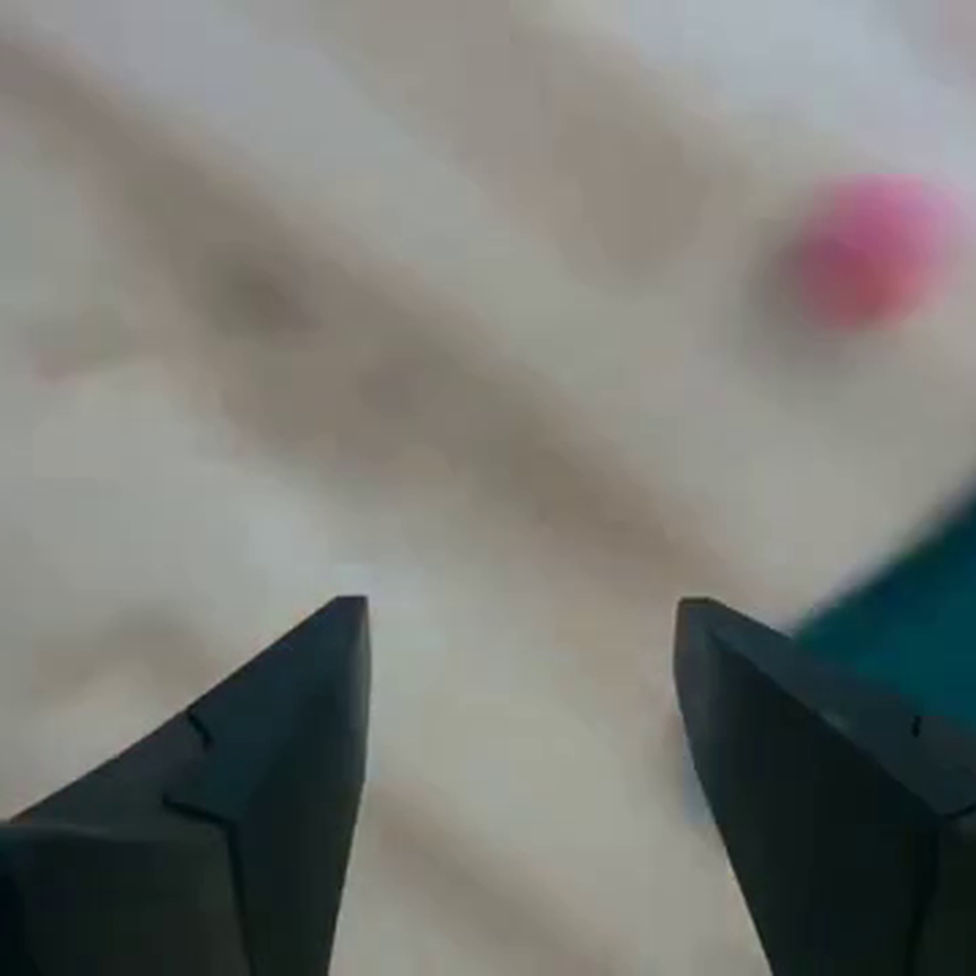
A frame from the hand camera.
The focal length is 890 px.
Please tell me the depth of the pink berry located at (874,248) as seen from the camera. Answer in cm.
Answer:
20.2 centimetres.
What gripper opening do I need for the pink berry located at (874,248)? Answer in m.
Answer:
0.035 metres.
